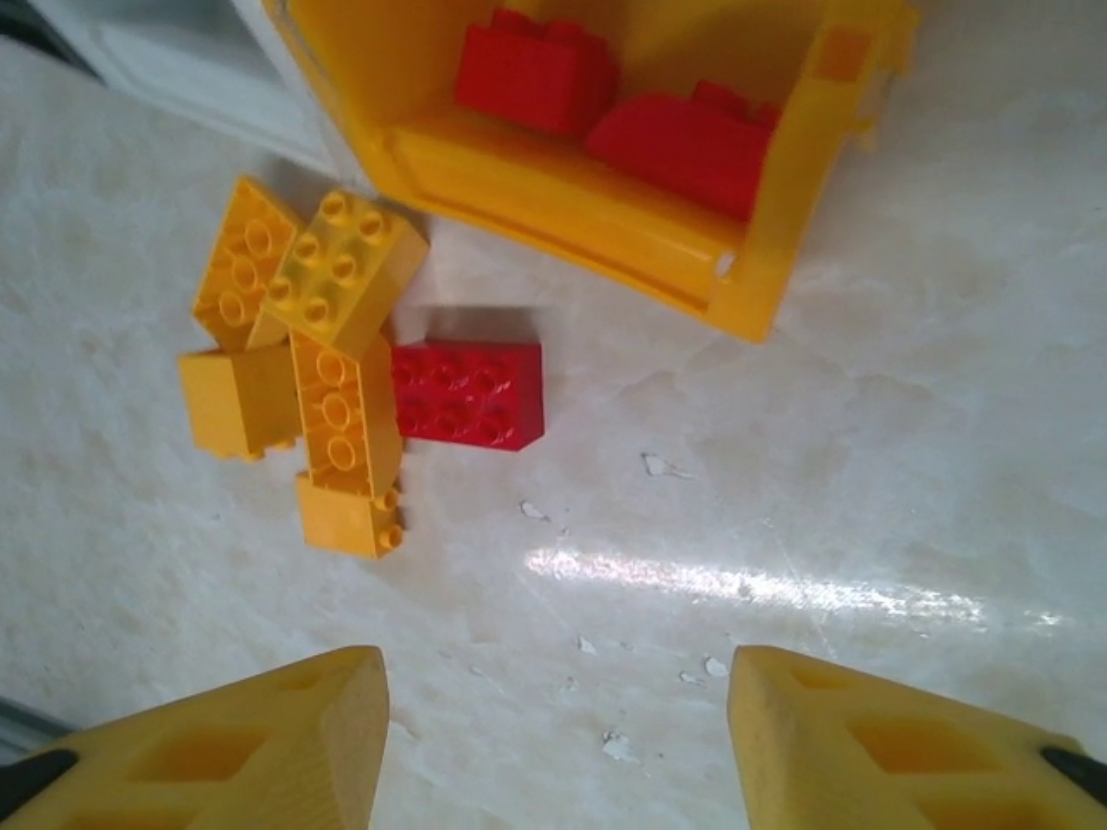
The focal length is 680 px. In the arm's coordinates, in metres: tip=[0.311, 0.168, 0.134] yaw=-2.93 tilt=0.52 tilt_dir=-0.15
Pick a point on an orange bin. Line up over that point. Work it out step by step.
Orange bin: pixel (588, 191)
Going straight down, the gripper lands at: (755, 437)
Gap right in the picture ≈ -0.035 m
Gap up in the picture ≈ 0.068 m
Picture right, in the arm's axes = (cos(yaw), sin(yaw)) = (cos(-2.93), sin(-2.93)) = (-0.978, -0.210)
Picture up, in the arm's axes = (-sin(yaw), cos(yaw)) = (0.210, -0.978)
Move = gap right · picture right + gap up · picture up = -0.035 · (-0.978, -0.210) + 0.068 · (0.210, -0.978) = (0.049, -0.059) m
New position = tip + move = (0.311, 0.168) + (0.049, -0.059) = (0.360, 0.109) m
Distance to move = √(0.049² + (-0.059)²) = 0.077 m
Lined up to begin with (within 0.02 m)? 0.077 ≥ 0.02, so no
